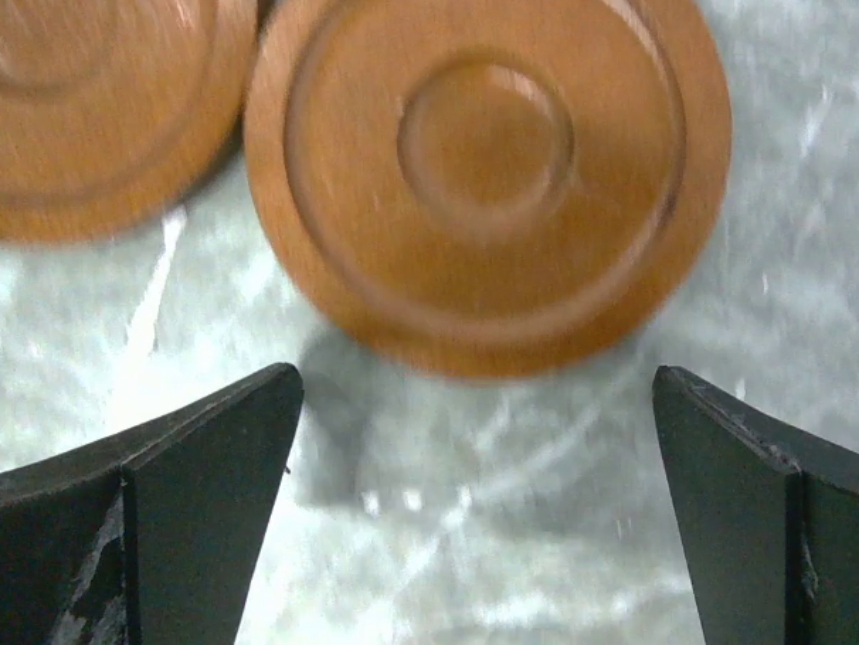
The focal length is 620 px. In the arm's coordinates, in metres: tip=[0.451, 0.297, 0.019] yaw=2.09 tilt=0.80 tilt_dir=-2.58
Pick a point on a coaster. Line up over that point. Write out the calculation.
Coaster: pixel (486, 133)
Going straight down, the gripper lands at: (476, 379)
Offset right in the image ≈ 0.003 m
Offset up in the image ≈ 0.058 m
Image right, in the arm's axes = (cos(yaw), sin(yaw)) = (cos(2.09), sin(2.09)) = (-0.496, 0.868)
Image up, in the arm's axes = (-sin(yaw), cos(yaw)) = (-0.868, -0.496)
Move = offset right × image right + offset up × image up = 0.003 × (-0.496, 0.868) + 0.058 × (-0.868, -0.496) = (-0.052, -0.026) m
Target = tip + move = (0.451, 0.297) + (-0.052, -0.026) = (0.399, 0.271) m
Distance to move = √((-0.052)² + (-0.026)²) = 0.058 m
Lined up before the move (within 0.02 m)? 0.058 ≥ 0.02, so no
